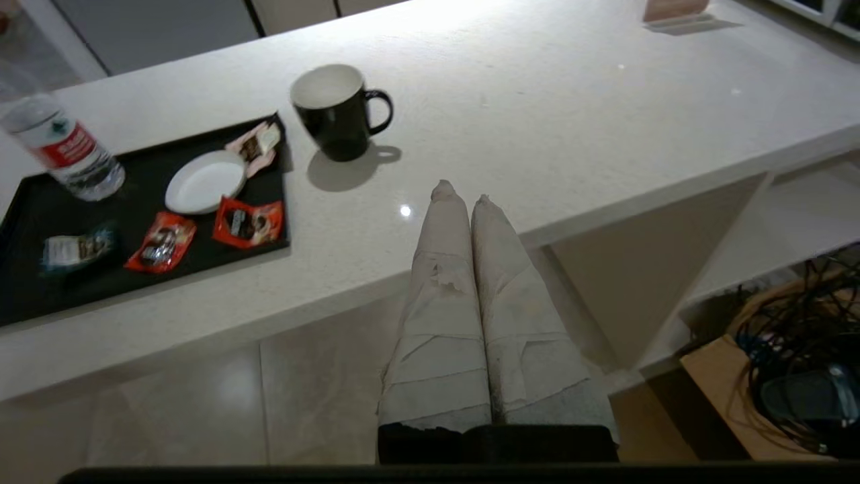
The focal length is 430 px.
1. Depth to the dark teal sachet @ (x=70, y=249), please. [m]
0.485 m
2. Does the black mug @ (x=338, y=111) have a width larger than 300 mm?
no
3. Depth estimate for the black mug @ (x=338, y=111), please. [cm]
48.3 cm
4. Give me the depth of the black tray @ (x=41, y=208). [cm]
55.2 cm
